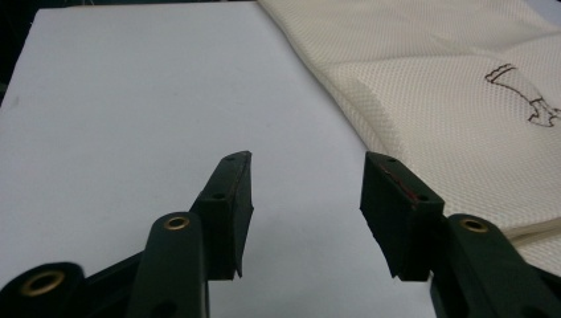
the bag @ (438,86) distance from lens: 25.7 cm
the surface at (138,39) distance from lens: 28.4 cm
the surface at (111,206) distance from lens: 16.7 cm
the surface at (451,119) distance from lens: 23.8 cm
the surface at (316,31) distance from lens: 31.5 cm
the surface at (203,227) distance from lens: 7.4 cm
